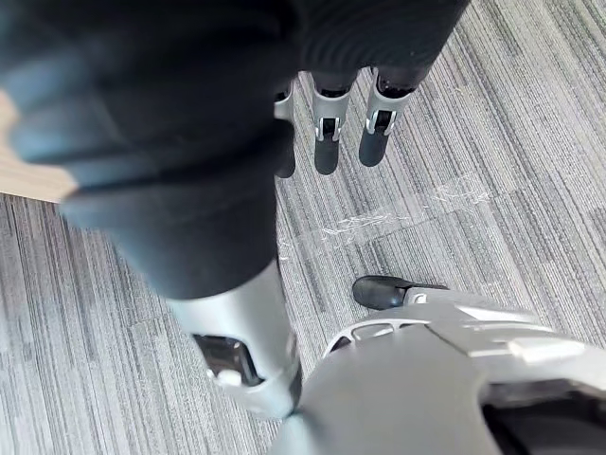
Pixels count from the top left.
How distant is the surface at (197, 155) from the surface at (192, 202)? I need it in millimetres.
7 millimeters
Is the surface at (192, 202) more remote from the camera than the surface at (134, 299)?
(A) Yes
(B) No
B
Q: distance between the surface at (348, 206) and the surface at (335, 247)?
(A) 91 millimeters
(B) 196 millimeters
A
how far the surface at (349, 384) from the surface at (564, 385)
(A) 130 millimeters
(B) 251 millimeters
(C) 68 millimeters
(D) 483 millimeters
C
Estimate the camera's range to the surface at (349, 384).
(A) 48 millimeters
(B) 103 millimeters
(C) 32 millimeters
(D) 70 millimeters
B
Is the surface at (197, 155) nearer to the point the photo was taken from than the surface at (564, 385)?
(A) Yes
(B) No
A
